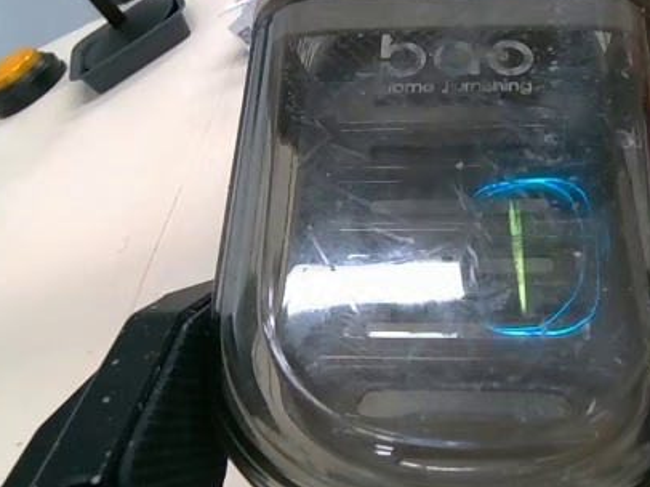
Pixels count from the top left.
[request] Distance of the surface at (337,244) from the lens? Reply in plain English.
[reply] It's 3 inches away.
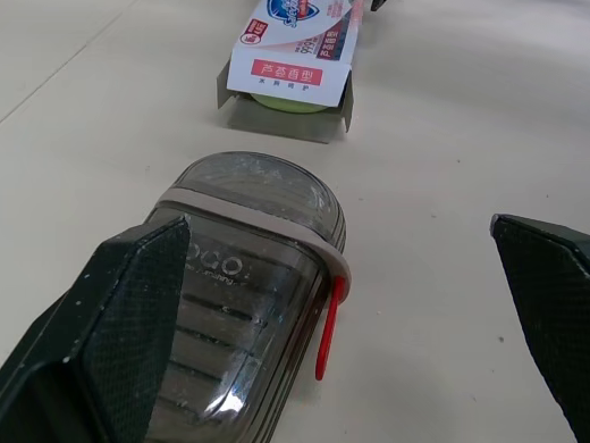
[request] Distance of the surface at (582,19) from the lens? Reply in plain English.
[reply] It's 13 inches away.
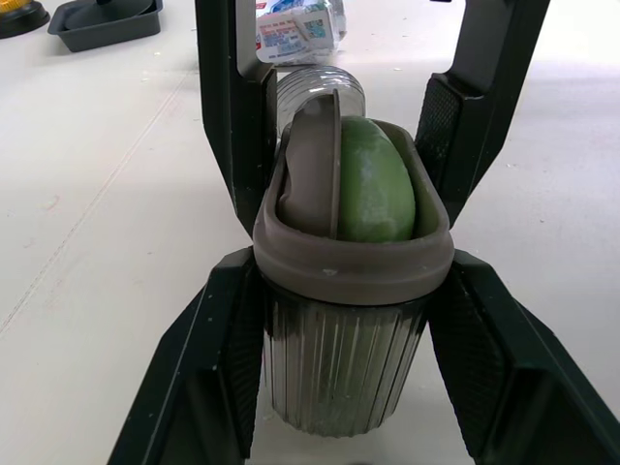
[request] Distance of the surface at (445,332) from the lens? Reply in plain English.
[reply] It's 3 inches away.
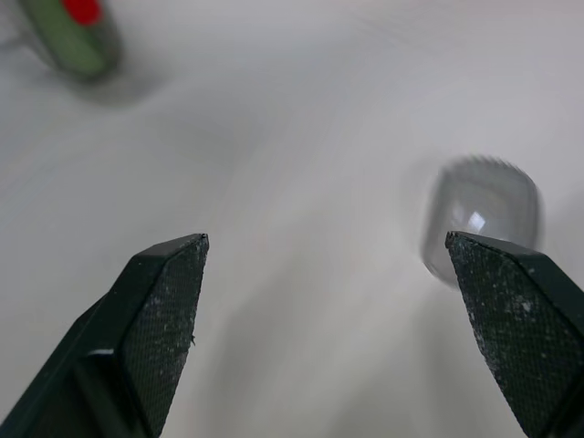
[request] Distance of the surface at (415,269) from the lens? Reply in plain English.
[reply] It's 6 inches away.
